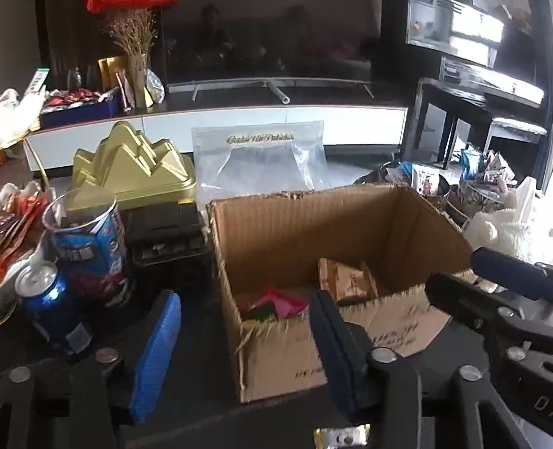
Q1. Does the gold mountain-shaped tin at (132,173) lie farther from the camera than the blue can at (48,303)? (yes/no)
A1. Yes

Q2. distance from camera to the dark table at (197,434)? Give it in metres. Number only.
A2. 0.246

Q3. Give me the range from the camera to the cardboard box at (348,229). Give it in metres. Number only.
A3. 0.367

